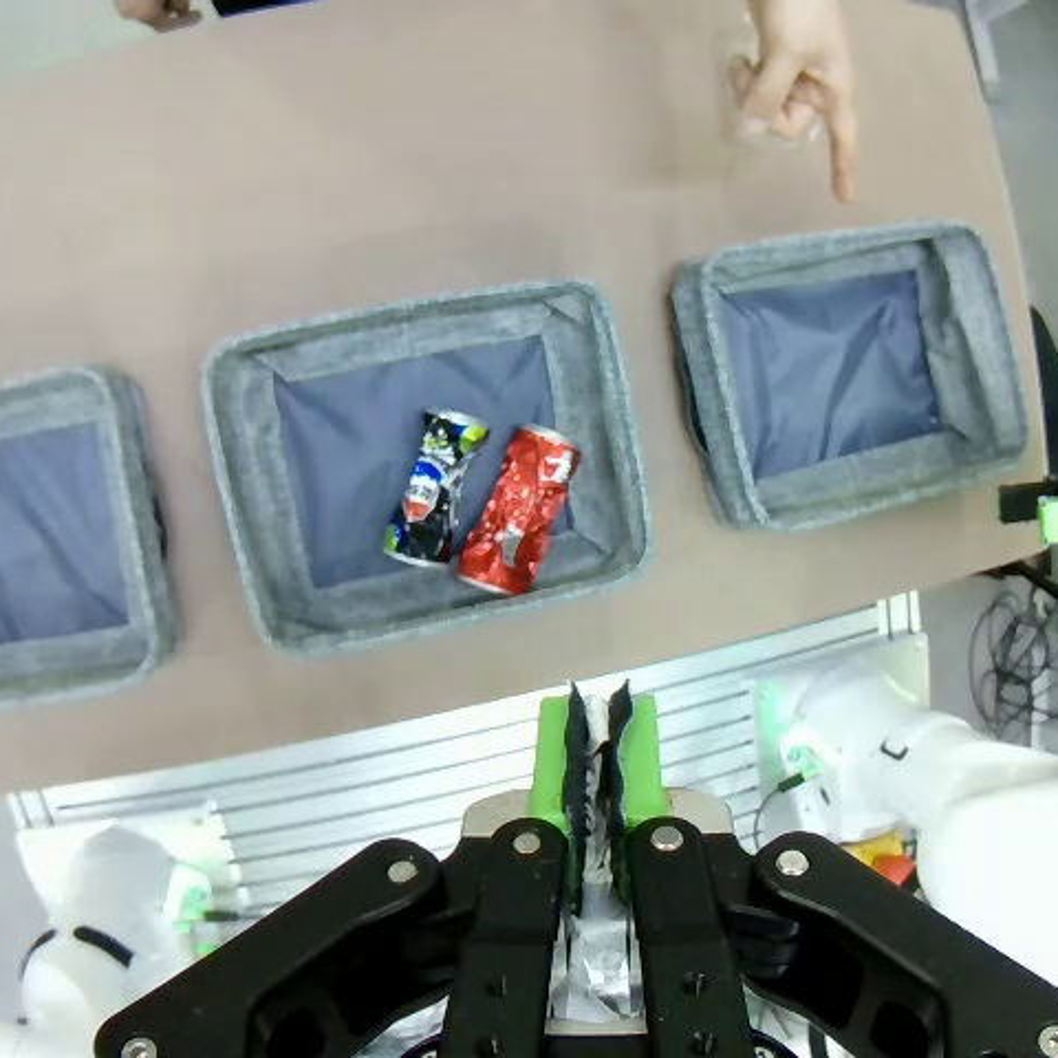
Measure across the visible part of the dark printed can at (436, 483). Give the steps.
Physical span ~ 11.0 cm
Opposite edges: (413, 562), (458, 412)
Span in the image = sqrt((458 - 413)**2 + (562 - 412)**2) = 157 px
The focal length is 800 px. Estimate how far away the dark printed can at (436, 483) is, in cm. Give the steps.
Depth = focal length * physical span / span in the image = 800 * 11.0 / 157 = 56.1 cm
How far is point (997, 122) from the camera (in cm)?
172.1
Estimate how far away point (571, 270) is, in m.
0.61
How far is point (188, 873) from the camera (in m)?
0.71
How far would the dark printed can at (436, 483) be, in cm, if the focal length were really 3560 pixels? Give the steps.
Depth = focal length * physical span / span in the image = 3560 * 11.0 / 157 = 249.4 cm
